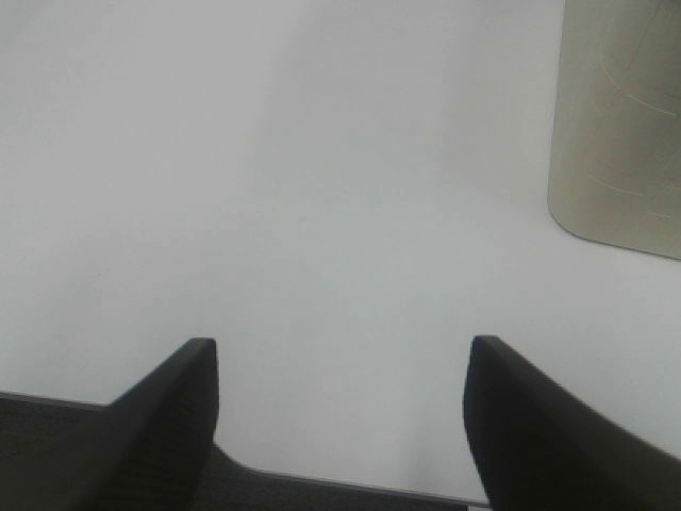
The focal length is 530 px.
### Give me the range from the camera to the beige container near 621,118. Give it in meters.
0.292 meters.

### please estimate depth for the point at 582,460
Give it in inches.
2.8 inches.

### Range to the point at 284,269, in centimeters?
37.1 centimeters.

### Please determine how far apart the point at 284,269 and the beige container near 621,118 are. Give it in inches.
8.9 inches.

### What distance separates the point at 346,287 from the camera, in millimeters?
364 millimeters.

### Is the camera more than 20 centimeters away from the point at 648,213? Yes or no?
Yes.

